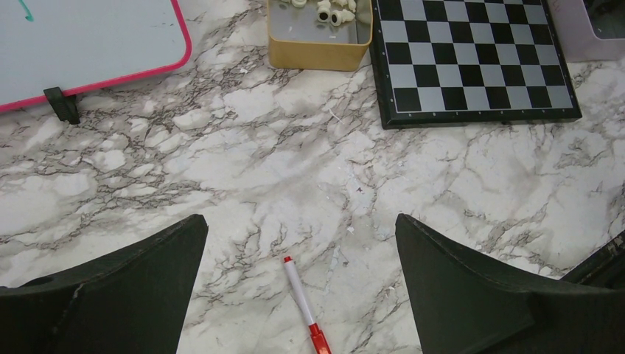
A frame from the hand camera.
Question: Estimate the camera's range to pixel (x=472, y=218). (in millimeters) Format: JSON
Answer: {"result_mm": 383}

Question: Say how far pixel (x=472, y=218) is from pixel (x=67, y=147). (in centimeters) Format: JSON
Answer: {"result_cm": 45.7}

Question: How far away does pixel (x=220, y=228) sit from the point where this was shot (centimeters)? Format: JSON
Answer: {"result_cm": 33.3}

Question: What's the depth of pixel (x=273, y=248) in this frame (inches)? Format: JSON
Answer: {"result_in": 13.3}

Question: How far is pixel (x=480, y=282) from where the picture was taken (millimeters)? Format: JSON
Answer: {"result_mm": 74}

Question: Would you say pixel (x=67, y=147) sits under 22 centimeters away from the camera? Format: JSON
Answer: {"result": false}

